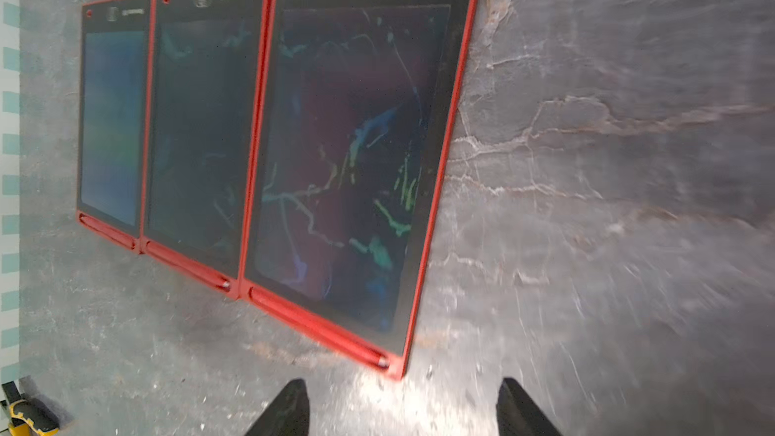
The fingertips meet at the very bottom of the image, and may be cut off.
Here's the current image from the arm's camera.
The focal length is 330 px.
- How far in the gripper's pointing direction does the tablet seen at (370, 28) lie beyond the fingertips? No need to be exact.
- 16 cm
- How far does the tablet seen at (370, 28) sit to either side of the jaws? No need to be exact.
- 2 cm left
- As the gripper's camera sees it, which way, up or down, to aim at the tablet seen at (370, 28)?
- Up
